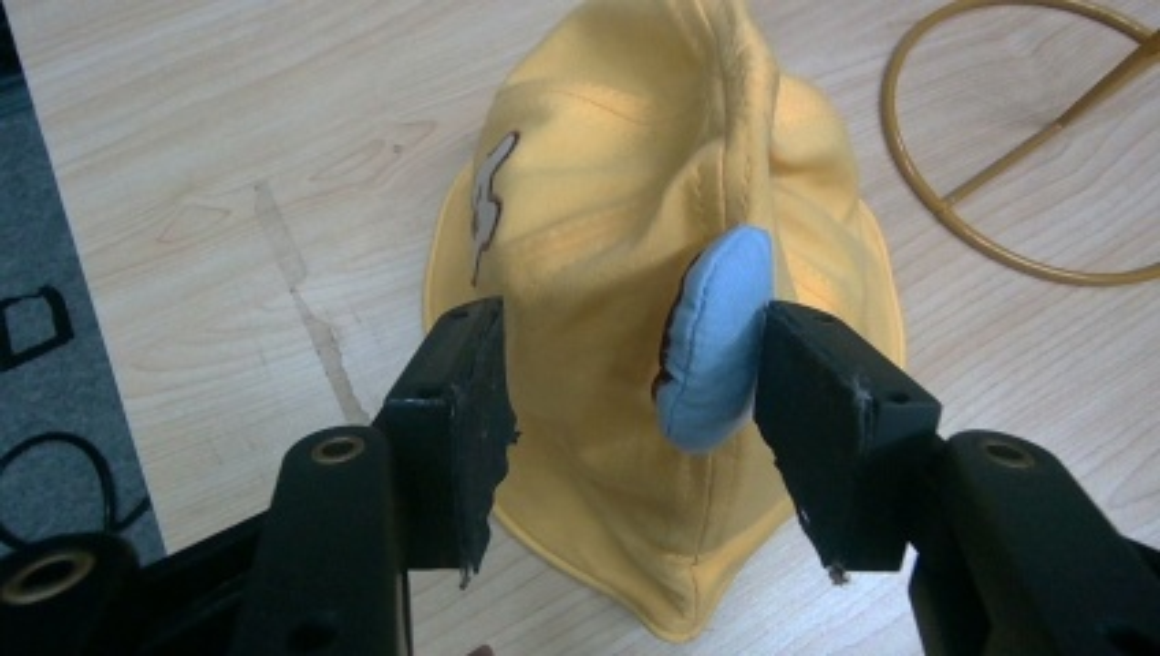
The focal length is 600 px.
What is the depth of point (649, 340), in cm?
14.1
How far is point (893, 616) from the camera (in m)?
0.215
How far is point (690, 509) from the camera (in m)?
0.158
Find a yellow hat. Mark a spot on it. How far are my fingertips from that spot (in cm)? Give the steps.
Where the fingertips would meet: at (630, 367), depth ~ 11.4 cm
Yellow hat: at (657, 143), depth ~ 15.8 cm
Ahead = object depth - fingertip depth = 15.8 - 11.4 = 4.4 cm
Right of the fingertips ~ 1.1 cm
Down from the fingertips ~ -5.7 cm
Straight-line distance = sqrt(ahead**2 + right**2 + down**2) = sqrt(4.4**2 + 1.1**2 + (-5.7)**2) = 7.3 cm
